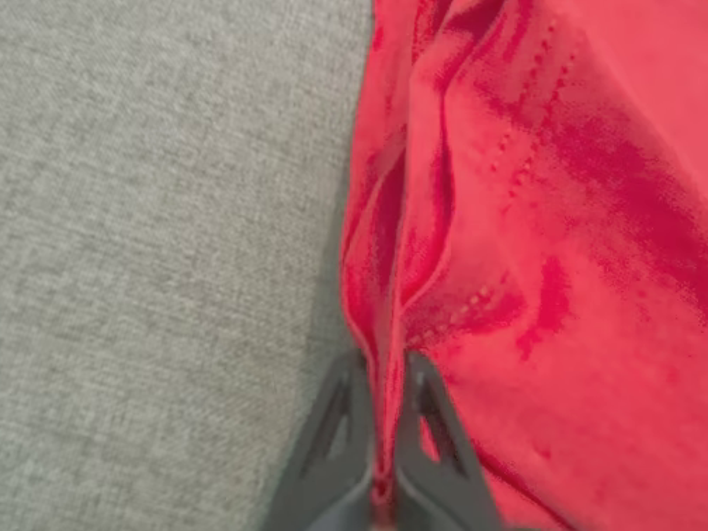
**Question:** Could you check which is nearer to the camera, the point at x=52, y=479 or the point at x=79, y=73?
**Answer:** Between the point at x=52, y=479 and the point at x=79, y=73, the one that comes first in depth is the point at x=52, y=479.

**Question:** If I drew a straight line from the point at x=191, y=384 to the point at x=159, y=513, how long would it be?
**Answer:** From the point at x=191, y=384 to the point at x=159, y=513 it is 2 centimeters.

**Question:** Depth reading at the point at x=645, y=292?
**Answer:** The point at x=645, y=292 is at a depth of 15 centimeters.

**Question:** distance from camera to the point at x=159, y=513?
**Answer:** From the viewpoint of this photo, the point at x=159, y=513 is 10 centimeters away.

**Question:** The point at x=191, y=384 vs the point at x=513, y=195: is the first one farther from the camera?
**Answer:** Nope.

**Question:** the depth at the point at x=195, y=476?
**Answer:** The point at x=195, y=476 appears at a camera distance of 10 centimeters.

